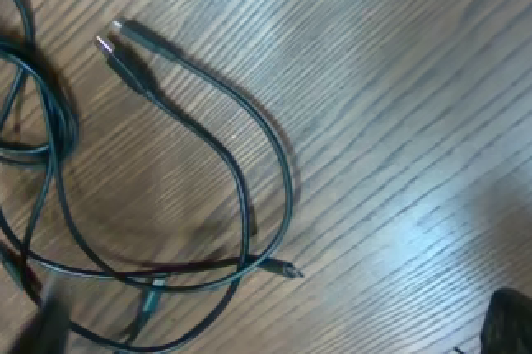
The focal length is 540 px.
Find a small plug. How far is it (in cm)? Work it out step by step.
Location: (122, 61)
Opposite edges: (98, 36), (155, 94)
Size in pixels = sqrt((155 - 98)**2 + (94 - 36)**2) = 81 px
True size ~ 4.7 cm
Distance from the camera = focal length * true size / size in pixels = 540 * 4.7 / 81 = 31.3 cm
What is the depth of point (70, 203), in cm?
35.9
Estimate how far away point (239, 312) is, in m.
0.356
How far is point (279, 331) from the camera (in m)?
0.353
